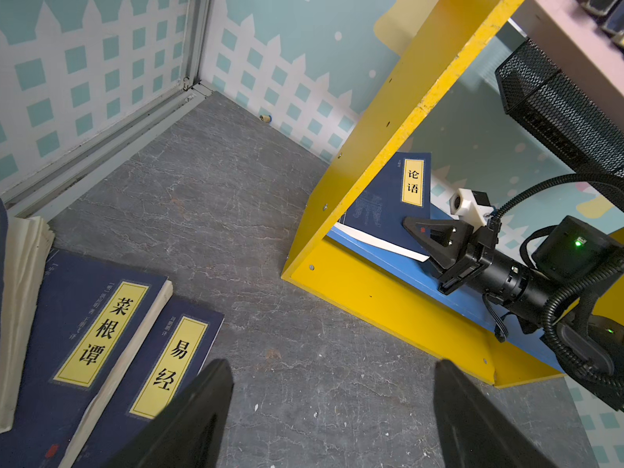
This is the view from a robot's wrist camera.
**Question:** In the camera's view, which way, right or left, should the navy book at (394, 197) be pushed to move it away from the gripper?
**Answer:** right

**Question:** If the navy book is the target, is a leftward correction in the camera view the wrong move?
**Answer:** yes

